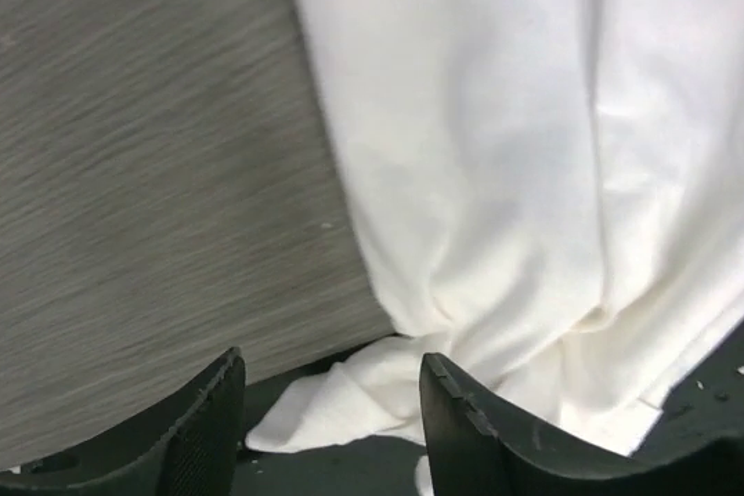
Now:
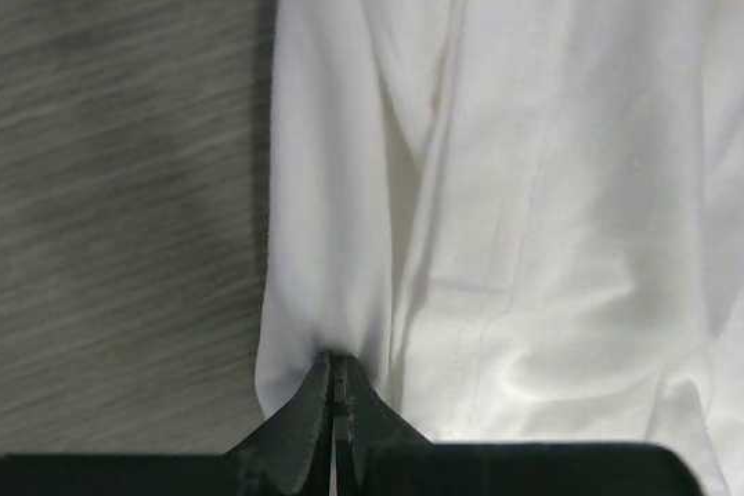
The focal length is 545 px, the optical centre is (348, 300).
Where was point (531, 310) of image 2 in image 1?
out of view
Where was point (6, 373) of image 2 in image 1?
out of view
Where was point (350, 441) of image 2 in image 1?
on the gripper
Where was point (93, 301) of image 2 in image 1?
out of view
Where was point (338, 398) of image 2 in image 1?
on the gripper
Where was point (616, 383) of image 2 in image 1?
out of view
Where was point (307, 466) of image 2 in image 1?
on the gripper
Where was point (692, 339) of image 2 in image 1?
out of view
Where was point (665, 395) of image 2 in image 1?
out of view
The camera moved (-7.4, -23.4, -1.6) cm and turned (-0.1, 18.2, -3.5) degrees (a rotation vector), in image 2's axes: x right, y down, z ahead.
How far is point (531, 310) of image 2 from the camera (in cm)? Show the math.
In image 1: out of view, so can't triangulate
Depth by eye ≈ 15.1 cm
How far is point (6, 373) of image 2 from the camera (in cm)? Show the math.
In image 1: out of view, so can't triangulate
Depth by eye ≈ 13.3 cm
